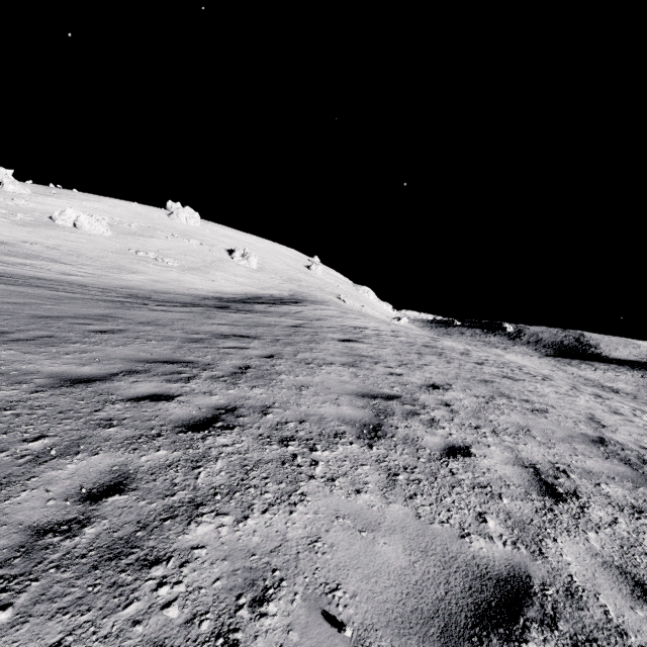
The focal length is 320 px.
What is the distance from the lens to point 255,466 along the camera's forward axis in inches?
121

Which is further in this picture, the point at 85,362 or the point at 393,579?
the point at 85,362

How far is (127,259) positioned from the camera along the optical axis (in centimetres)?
3997

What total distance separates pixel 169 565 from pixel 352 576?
1.11 meters

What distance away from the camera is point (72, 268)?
29.6 meters

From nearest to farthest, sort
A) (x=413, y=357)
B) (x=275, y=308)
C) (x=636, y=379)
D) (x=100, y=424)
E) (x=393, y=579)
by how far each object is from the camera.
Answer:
(x=393, y=579), (x=100, y=424), (x=413, y=357), (x=275, y=308), (x=636, y=379)

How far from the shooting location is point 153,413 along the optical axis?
383 centimetres

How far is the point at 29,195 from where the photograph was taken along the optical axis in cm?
5438

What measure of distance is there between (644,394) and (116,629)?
6452cm

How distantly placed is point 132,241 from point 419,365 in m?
51.9

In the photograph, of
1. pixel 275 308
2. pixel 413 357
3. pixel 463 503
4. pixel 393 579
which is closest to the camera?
pixel 393 579

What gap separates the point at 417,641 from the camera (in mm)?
1724

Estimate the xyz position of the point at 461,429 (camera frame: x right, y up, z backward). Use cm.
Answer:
(224, -172, -526)

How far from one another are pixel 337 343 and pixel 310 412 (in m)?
7.25

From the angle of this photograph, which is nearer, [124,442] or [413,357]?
[124,442]

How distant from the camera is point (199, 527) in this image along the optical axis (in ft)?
7.30

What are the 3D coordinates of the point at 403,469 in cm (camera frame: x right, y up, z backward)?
(88, -160, -354)

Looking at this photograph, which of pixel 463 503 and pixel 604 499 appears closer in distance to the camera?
pixel 463 503

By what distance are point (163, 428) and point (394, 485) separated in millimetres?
2511

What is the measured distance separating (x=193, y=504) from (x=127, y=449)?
3.41ft

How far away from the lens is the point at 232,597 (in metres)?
1.77

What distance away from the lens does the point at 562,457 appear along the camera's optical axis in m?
4.94

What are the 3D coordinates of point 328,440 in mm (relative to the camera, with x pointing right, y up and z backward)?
(55, -1399, -3877)
